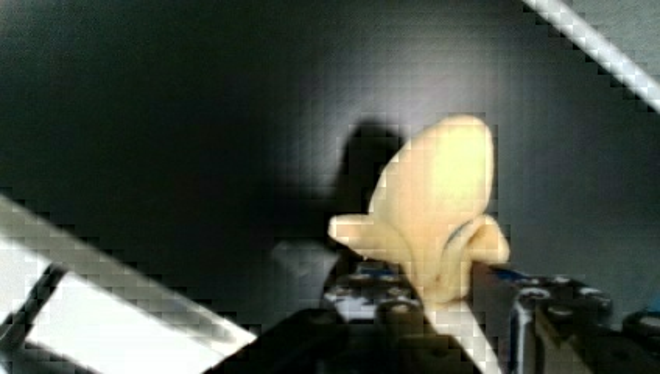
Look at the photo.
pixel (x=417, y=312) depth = 11 centimeters
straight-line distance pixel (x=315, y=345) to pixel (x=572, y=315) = 6 centimeters
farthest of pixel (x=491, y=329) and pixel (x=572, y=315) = pixel (x=491, y=329)
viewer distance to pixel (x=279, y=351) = 9 centimeters
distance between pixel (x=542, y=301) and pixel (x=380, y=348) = 5 centimeters
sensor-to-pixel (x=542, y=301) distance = 12 centimeters
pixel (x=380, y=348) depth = 10 centimeters
